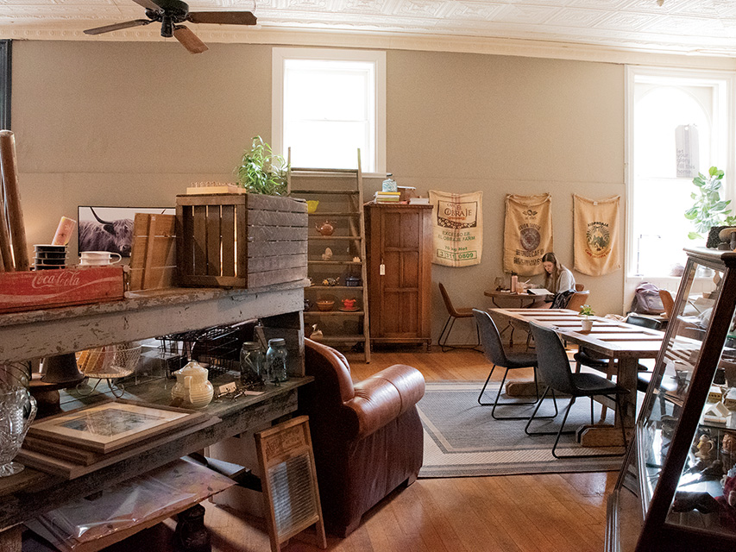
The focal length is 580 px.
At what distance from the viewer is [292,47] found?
7.61 meters

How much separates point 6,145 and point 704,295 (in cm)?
227

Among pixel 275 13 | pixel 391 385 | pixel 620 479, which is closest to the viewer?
pixel 620 479

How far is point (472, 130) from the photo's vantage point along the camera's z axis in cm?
797

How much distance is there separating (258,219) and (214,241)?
19 centimetres

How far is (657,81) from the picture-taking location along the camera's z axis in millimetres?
8592

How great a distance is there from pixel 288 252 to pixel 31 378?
3.76 ft

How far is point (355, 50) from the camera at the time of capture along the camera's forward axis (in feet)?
25.3

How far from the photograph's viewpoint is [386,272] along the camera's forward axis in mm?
7258

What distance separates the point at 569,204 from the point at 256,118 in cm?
450

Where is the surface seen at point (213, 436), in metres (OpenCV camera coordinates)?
(-0.59, 0.61, 2.19)

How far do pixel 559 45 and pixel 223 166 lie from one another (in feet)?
16.2

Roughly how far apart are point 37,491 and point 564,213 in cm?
775

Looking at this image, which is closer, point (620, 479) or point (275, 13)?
point (620, 479)

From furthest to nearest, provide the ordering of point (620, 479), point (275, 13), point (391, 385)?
1. point (275, 13)
2. point (391, 385)
3. point (620, 479)

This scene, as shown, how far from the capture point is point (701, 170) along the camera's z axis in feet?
28.5

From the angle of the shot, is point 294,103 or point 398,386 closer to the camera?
point 398,386

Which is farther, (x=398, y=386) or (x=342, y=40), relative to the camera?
(x=342, y=40)

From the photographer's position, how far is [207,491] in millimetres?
2233

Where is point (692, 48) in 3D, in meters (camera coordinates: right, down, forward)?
(4.63, -3.25, 8.34)

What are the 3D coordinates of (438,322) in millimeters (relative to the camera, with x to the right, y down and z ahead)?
(968, 632, 7946)

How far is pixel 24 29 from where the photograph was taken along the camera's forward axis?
7.25 m

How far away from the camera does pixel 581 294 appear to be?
7262 mm
